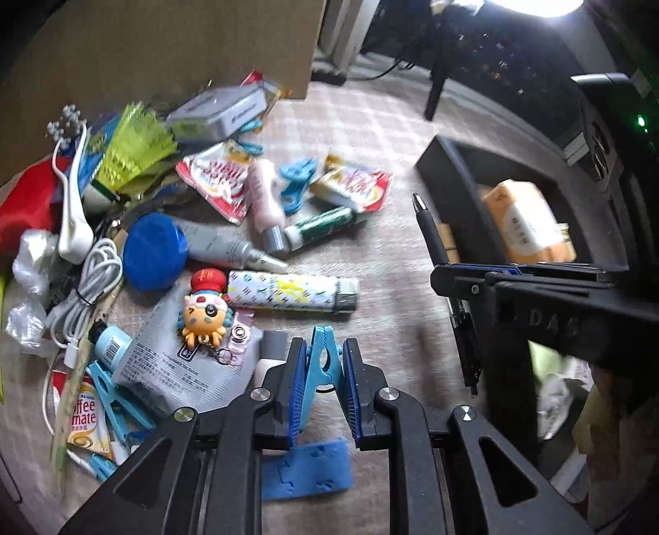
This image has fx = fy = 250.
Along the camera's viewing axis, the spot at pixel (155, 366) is 10.3 cm out.
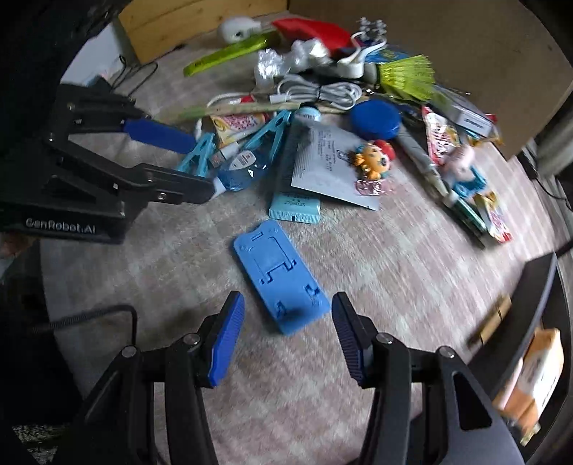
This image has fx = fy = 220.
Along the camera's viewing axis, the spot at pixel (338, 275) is 14.9 cm out.
